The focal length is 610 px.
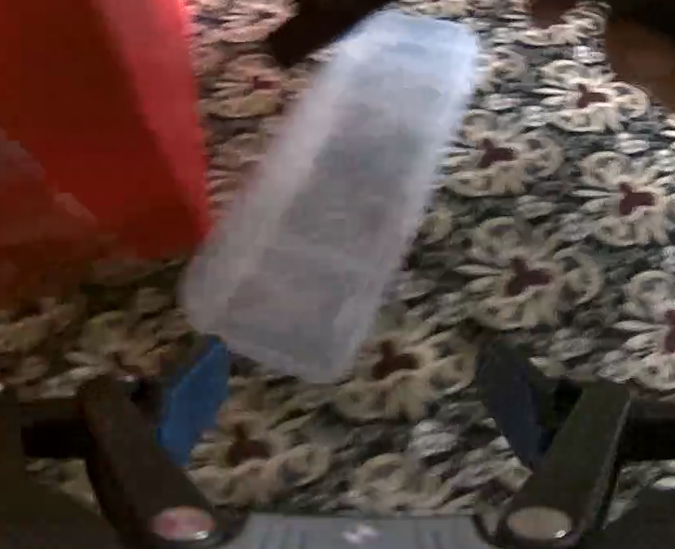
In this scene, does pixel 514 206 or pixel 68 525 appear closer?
pixel 68 525

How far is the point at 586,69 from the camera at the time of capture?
221mm

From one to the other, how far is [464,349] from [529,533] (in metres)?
0.116

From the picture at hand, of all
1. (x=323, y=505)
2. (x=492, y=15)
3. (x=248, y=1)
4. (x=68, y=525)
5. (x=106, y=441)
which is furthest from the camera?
(x=248, y=1)

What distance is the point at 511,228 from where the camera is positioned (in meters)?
0.191

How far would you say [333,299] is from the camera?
18.5 cm

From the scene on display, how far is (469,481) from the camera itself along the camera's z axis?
0.509 ft

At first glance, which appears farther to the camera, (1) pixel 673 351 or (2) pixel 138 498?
(1) pixel 673 351

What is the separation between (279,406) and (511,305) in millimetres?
76

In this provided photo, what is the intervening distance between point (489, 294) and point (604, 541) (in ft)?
0.420

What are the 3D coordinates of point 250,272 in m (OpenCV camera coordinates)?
(-0.028, -0.001, 0.192)

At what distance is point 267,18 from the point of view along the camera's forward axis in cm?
26.9

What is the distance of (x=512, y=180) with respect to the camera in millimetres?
200

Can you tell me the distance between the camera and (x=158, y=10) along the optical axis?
7.69 inches

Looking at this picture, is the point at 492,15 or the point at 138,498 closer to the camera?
the point at 138,498

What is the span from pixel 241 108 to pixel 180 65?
0.031 meters

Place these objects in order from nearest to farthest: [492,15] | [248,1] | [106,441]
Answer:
1. [106,441]
2. [492,15]
3. [248,1]

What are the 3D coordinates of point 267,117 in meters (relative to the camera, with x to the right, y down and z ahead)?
(-0.028, -0.062, 0.234)

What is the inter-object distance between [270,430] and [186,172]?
8.4cm

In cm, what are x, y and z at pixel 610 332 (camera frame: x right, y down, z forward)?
(8.1, 1.9, 16.8)

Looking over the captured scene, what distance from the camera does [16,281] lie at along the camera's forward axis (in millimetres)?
195

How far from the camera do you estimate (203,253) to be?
19.9 cm

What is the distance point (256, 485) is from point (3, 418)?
9.3cm
